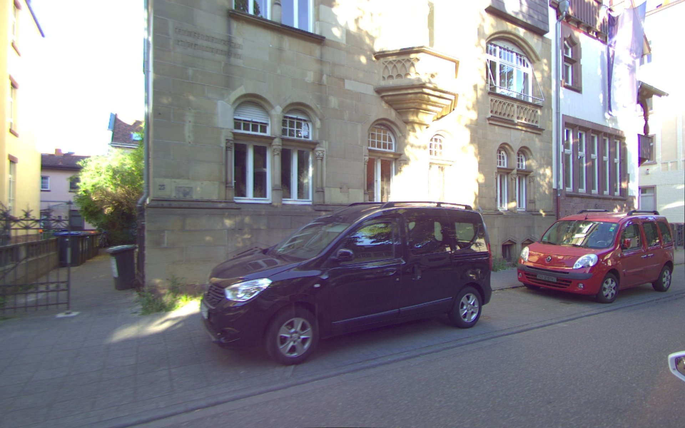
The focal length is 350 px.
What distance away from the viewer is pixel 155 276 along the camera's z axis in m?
6.06

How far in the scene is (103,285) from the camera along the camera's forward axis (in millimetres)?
8018

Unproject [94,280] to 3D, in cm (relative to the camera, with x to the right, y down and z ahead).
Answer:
(-615, 150, 860)

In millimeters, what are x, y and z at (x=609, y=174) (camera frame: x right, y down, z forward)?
(11463, -1738, 15249)

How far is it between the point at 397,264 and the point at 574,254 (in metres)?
4.74

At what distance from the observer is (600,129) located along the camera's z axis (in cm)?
1473

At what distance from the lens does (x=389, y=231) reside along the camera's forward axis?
4645 millimetres

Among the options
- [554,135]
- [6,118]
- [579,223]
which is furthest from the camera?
[6,118]

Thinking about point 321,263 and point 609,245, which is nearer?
point 321,263

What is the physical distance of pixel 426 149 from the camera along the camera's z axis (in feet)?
32.3

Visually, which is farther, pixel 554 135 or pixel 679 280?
pixel 554 135

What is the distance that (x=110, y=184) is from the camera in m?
15.1

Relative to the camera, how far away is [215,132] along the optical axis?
6.63m

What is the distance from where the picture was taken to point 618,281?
7413mm

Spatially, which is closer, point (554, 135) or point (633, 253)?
point (633, 253)

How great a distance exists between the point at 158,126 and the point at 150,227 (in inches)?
67.0

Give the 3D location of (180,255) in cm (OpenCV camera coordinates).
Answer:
(-292, 66, 624)

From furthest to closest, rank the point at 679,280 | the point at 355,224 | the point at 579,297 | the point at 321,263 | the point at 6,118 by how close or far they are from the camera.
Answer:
the point at 6,118, the point at 679,280, the point at 579,297, the point at 355,224, the point at 321,263

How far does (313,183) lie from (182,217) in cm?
280

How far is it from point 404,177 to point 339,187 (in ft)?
6.46

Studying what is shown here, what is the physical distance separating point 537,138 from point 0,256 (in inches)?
593

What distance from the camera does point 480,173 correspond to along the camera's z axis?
35.7 ft

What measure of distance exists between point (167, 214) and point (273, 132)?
8.42ft
